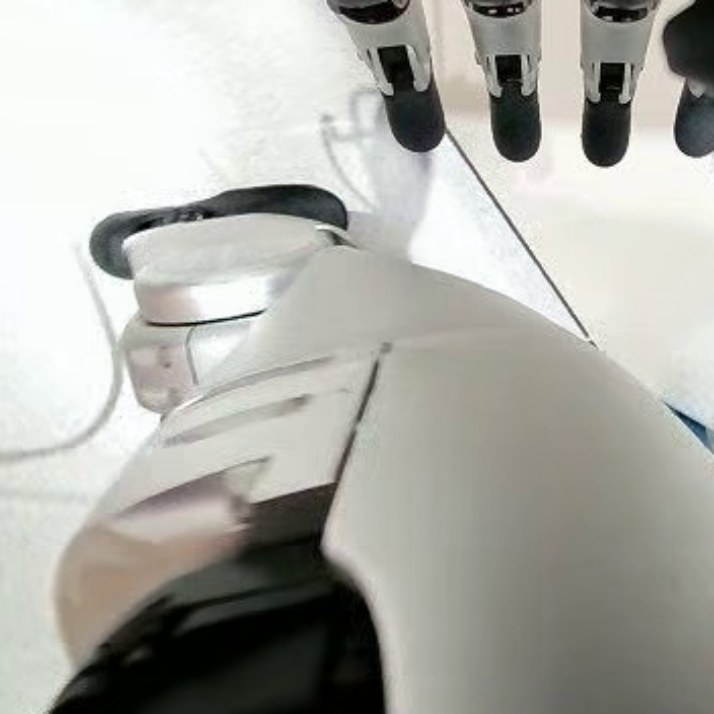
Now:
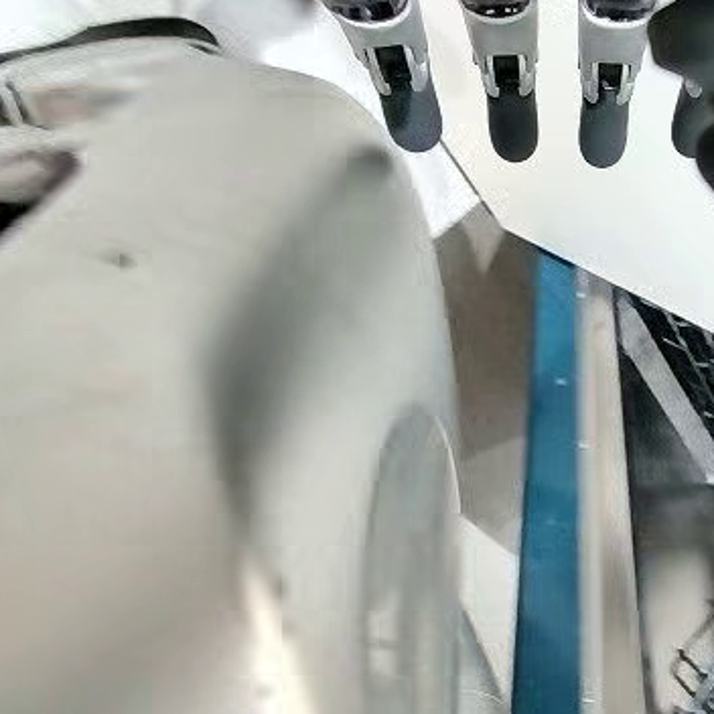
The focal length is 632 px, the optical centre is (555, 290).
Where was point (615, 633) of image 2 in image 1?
out of view
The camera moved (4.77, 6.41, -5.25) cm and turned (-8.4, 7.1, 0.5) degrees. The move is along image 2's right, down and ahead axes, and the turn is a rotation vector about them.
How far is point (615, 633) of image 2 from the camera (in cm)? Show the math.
Match in image 1: out of view, so can't triangulate
Depth by eye ~ 40.6 cm
